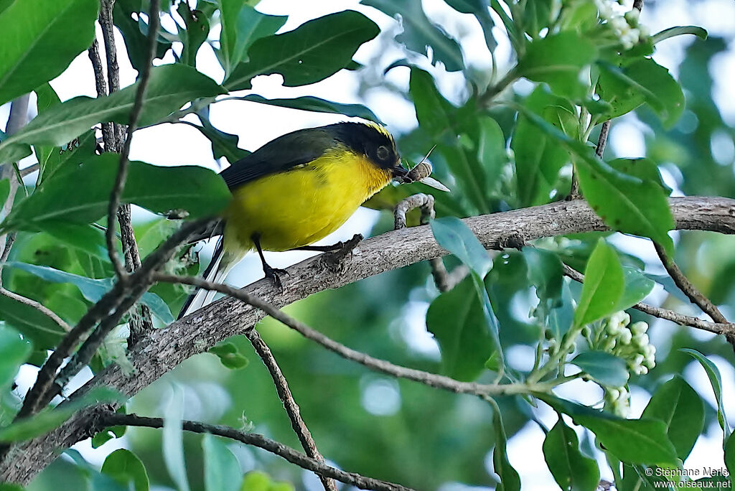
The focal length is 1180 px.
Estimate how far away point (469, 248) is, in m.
0.441
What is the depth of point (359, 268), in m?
0.517
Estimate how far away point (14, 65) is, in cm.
42.1
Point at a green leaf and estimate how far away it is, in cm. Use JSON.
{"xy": [93, 287], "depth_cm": 46.2}
